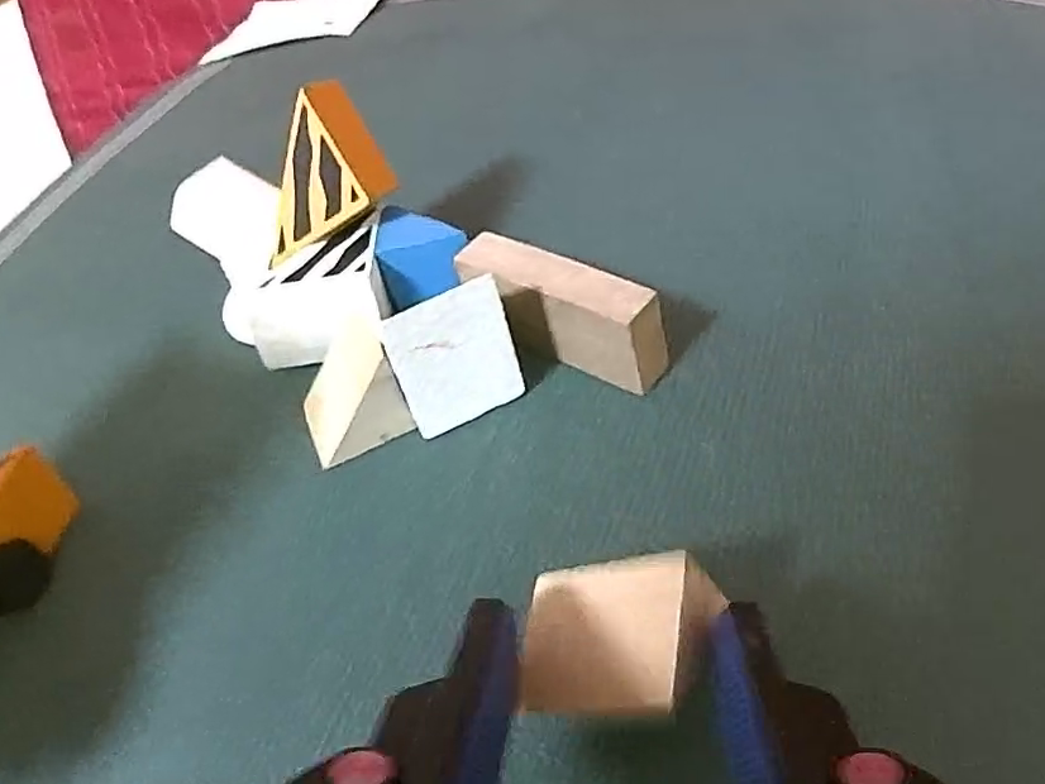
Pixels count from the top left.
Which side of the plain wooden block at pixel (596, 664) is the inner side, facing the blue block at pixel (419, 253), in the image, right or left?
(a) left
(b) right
(a)
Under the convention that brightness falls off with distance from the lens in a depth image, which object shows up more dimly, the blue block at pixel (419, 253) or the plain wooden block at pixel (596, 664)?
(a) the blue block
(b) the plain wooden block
(a)
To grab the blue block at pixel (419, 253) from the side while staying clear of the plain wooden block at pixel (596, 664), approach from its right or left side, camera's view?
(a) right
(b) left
(b)
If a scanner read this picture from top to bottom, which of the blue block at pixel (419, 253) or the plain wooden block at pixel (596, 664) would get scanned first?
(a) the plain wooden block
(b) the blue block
(b)
